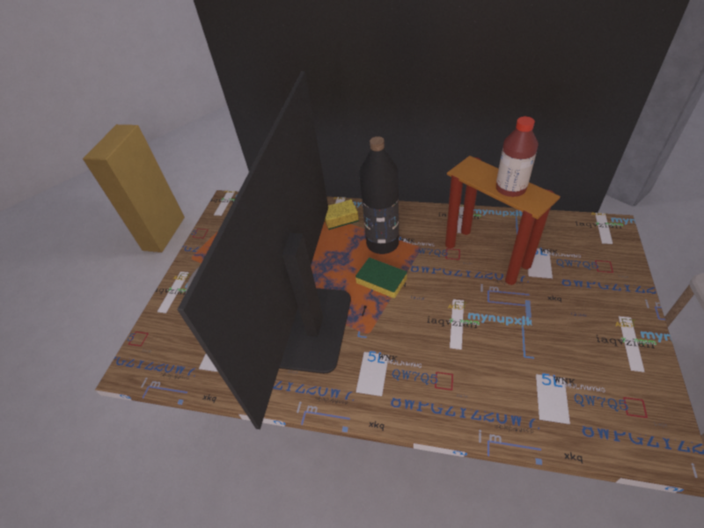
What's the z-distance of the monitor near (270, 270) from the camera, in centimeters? 74.6
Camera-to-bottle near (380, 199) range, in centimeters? 101.1
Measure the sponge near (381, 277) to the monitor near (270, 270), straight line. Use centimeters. 37.9
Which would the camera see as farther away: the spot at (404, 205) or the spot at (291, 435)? spot at (291, 435)
